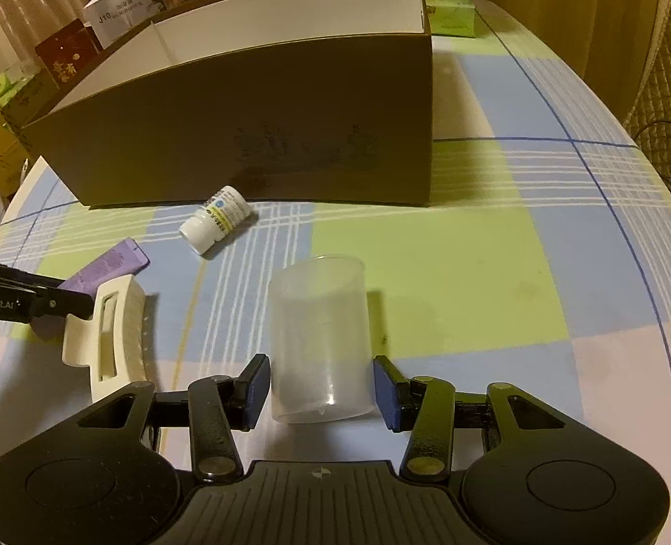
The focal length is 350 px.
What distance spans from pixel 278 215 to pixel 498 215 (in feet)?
0.49

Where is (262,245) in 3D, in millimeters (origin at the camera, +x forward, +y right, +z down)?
(231, -48, -18)

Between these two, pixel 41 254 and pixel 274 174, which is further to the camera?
pixel 41 254

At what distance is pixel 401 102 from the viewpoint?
0.532ft

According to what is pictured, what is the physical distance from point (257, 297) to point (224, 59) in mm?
137

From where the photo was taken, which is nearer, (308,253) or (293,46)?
(293,46)

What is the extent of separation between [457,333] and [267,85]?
163 mm

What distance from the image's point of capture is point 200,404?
79 millimetres

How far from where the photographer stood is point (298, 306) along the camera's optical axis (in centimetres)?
13.6

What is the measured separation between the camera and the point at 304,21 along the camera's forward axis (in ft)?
1.07

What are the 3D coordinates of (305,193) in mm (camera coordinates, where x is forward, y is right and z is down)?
(236, -20, -54)

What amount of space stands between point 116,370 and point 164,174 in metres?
0.15

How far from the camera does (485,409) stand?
0.08m

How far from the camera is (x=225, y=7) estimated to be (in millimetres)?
315

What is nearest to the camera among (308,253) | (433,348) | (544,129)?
(433,348)

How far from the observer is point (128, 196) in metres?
0.27

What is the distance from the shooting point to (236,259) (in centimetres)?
22.8

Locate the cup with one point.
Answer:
(319, 334)
